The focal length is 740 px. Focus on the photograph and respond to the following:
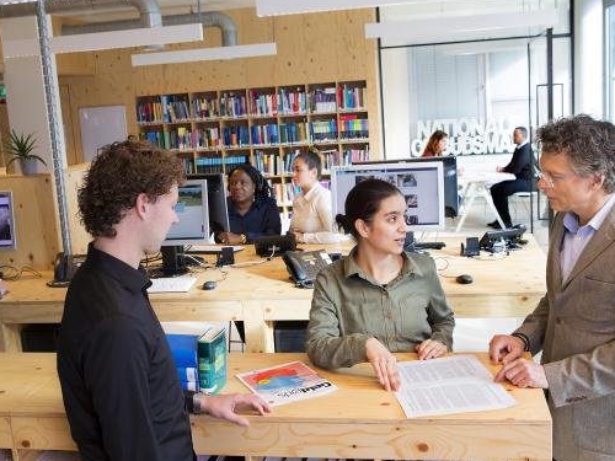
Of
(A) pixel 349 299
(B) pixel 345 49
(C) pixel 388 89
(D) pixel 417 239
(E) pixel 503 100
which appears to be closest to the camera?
(A) pixel 349 299

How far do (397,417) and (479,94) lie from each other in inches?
482

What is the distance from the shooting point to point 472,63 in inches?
526

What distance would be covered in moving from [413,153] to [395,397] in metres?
11.5

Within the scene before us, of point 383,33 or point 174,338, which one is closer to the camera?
point 174,338

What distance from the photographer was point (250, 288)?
3.81 metres

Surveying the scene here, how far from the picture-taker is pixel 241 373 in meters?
2.25

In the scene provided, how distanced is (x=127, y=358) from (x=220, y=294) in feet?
7.30

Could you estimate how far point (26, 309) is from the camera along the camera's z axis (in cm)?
380

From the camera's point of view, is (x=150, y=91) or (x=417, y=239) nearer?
(x=417, y=239)

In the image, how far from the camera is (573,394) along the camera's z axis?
6.31ft

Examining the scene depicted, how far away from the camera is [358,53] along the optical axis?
8832 millimetres

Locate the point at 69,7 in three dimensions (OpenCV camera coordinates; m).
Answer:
(-2.04, -1.91, 6.27)

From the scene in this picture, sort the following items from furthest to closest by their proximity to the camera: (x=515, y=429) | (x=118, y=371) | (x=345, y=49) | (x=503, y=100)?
(x=503, y=100), (x=345, y=49), (x=515, y=429), (x=118, y=371)

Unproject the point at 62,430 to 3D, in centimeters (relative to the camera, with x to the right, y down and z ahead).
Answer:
(-69, 56, 205)

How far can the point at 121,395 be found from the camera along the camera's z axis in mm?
1509

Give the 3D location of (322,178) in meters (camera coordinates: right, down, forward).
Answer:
(0.19, -0.63, 9.04)

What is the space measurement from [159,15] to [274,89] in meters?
3.02

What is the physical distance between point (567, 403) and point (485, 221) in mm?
8709

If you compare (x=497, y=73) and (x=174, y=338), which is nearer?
(x=174, y=338)

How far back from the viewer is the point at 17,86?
303 inches

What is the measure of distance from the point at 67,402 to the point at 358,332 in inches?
39.2

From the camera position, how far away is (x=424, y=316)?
2.37 meters
